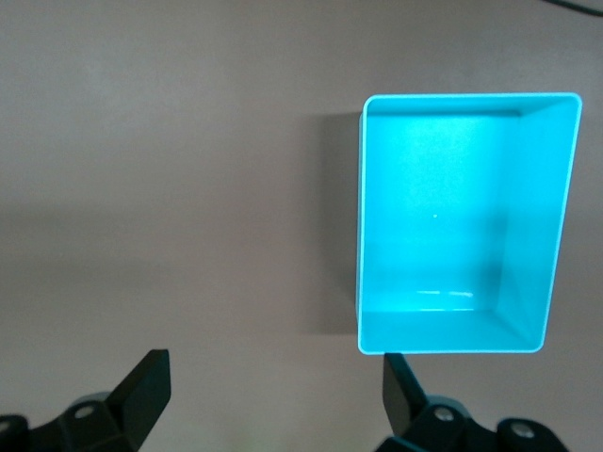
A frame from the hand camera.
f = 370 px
> Is the target, the turquoise bin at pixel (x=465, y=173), left or right of where the fingers are? Reply in plain English.
It's right for the turquoise bin.
> Is the gripper going to be short of the turquoise bin even after moving 740 mm in the direction it points?
no
